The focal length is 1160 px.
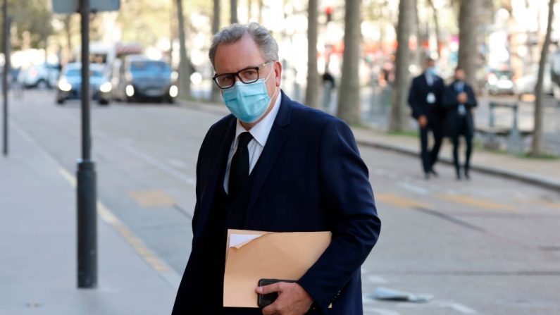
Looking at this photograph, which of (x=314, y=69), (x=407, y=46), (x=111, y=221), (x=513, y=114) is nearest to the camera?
(x=111, y=221)

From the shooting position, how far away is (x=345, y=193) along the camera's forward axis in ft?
11.5

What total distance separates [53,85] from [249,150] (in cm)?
7277

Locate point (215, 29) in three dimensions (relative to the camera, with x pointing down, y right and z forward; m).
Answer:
(-5.15, -2.59, 46.69)

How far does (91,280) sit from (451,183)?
31.9 ft

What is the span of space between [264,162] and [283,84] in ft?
180

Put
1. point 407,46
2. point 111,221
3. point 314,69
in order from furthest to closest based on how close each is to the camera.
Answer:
point 314,69
point 407,46
point 111,221

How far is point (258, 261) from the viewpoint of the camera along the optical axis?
3.49 metres

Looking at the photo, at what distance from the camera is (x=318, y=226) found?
11.6 ft

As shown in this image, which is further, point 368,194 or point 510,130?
point 510,130

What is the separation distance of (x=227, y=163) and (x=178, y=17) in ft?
163

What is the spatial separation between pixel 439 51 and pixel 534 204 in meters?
48.9

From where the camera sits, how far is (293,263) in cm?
348

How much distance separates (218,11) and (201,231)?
44.4m

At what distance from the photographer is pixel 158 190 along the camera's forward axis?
1539cm

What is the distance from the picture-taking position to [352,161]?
11.6 ft

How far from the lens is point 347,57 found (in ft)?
100

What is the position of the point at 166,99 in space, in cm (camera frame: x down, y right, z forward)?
(-230, -446, 4547)

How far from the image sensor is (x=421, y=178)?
58.4ft

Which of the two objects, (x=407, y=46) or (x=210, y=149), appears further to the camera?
(x=407, y=46)

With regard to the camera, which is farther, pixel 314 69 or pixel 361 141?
pixel 314 69

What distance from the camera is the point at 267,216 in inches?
139

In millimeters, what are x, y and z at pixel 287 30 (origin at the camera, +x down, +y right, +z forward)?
(-7187, 439, 65562)
